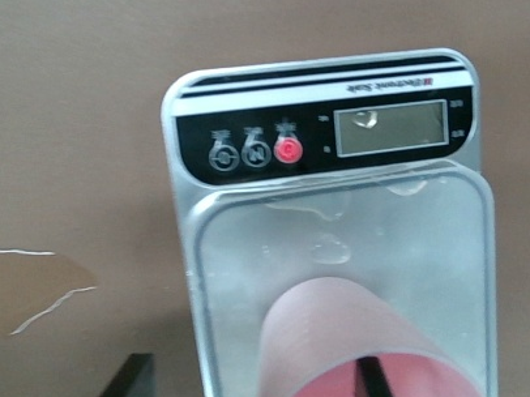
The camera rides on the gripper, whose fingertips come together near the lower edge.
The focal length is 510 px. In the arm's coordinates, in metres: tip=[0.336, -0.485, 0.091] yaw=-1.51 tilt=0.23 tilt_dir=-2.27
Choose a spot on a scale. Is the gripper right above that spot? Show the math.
Scale: at (328, 260)
Where the gripper would land: (254, 379)
Offset right in the image ≈ 0.041 m
Offset up in the image ≈ 0.014 m
Image right, in the arm's axes = (cos(yaw), sin(yaw)) = (cos(-1.51), sin(-1.51)) = (0.061, -0.998)
Image up, in the arm's axes = (-sin(yaw), cos(yaw)) = (0.998, 0.061)
Move = offset right × image right + offset up × image up = 0.041 × (0.061, -0.998) + 0.014 × (0.998, 0.061) = (0.016, -0.040) m
Target = tip + move = (0.336, -0.485) + (0.016, -0.040) = (0.352, -0.525) m
Distance to move = √(0.016² + (-0.040)²) = 0.043 m
Lined up (within 0.02 m)? 0.043 ≥ 0.02, so no
